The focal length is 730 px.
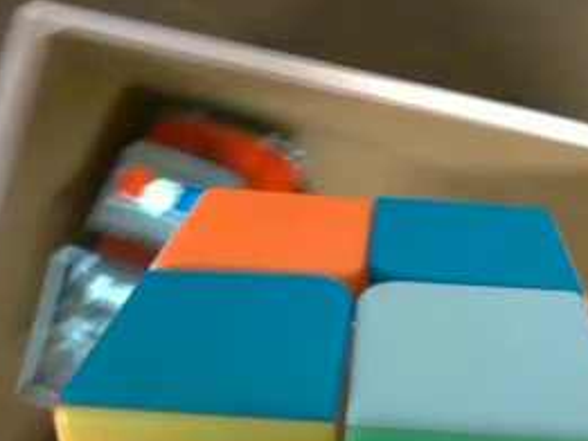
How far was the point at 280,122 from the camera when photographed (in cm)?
27.6

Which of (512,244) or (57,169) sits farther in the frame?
(57,169)

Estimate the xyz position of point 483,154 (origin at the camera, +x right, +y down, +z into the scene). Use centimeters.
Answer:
(6.3, -2.2, 23.9)

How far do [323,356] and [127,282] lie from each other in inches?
5.88

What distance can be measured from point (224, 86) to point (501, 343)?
17.4cm

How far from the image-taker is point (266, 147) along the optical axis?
25.1 cm

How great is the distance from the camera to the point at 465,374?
6.9 centimetres

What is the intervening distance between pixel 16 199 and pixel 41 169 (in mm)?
13

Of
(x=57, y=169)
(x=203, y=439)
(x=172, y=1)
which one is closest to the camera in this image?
(x=203, y=439)

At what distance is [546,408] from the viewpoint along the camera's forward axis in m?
0.06

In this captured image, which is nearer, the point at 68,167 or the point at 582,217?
the point at 68,167

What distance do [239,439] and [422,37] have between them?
0.812 feet

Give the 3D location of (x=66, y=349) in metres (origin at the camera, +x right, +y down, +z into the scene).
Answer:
(-0.065, 0.037, 0.214)

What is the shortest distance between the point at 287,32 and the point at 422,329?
9.36 inches

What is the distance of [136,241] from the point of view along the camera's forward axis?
0.23 m

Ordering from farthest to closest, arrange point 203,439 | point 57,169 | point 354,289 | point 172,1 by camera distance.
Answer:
1. point 172,1
2. point 57,169
3. point 354,289
4. point 203,439

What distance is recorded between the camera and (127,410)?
66mm

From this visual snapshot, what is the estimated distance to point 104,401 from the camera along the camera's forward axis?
0.219 ft

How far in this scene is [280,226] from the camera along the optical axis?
3.88 inches

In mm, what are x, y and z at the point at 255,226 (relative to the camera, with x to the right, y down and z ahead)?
(-5, 1, 99)

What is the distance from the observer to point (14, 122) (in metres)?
0.20

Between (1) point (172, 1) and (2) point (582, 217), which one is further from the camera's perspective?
(1) point (172, 1)

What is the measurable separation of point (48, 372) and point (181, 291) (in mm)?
149
